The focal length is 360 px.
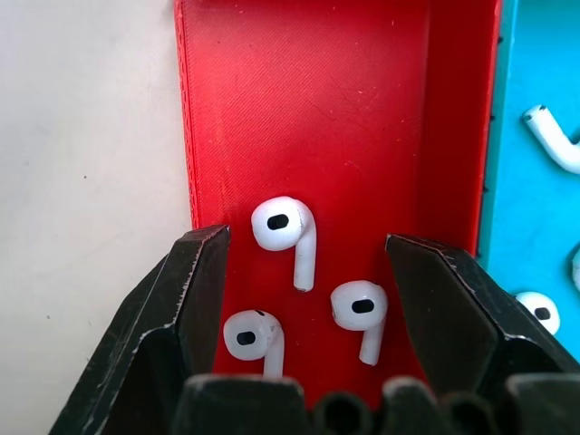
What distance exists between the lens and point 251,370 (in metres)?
0.115

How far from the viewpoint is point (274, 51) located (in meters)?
0.101

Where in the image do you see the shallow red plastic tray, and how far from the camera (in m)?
(362, 91), 0.104 m

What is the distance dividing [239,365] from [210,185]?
58mm

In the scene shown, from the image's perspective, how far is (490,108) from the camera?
0.079 metres

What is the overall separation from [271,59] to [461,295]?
0.257ft

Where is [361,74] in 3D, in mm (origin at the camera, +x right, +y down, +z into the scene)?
(22, -41, 103)

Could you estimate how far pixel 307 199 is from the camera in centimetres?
10.8

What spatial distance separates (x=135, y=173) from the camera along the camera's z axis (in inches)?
4.18

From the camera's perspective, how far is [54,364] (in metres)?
0.113

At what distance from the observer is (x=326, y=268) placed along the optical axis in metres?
0.111

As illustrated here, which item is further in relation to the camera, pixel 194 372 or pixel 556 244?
pixel 556 244

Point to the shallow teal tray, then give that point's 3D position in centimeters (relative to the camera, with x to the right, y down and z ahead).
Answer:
(535, 54), at (7.2, -4.7, 10.2)

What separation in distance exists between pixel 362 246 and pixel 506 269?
0.048 m

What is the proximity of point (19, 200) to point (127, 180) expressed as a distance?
0.111 ft

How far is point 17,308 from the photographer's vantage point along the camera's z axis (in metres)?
0.110

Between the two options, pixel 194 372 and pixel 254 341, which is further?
pixel 254 341

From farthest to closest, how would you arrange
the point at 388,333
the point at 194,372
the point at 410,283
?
the point at 388,333 → the point at 410,283 → the point at 194,372

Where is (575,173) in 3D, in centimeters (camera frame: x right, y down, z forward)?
(8.8, -1.3, 10.6)
